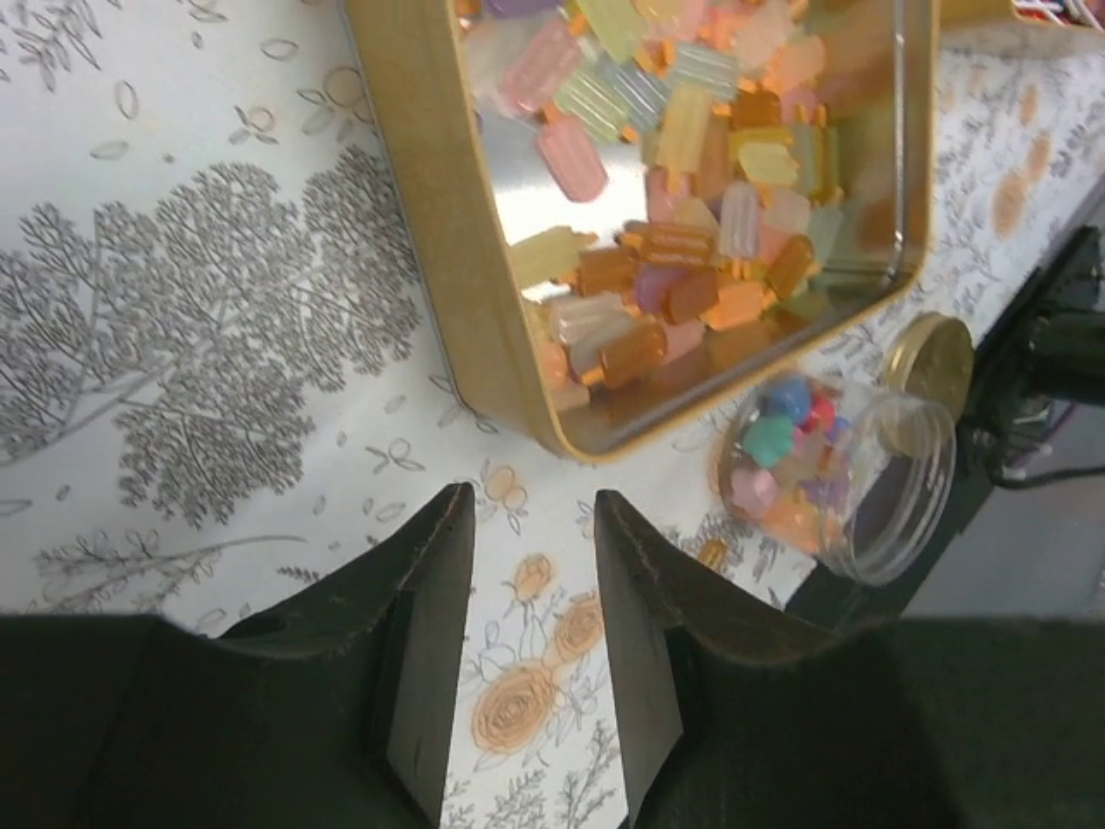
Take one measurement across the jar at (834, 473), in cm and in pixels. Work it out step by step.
Actual size ≈ 8.4 cm
Opposite edges: (811, 554), (860, 383)
Size in pixels = √((860 − 811)² + (554 − 383)²) = 178 px
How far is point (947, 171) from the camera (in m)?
0.357
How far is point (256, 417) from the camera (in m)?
0.187
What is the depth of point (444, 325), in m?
0.205
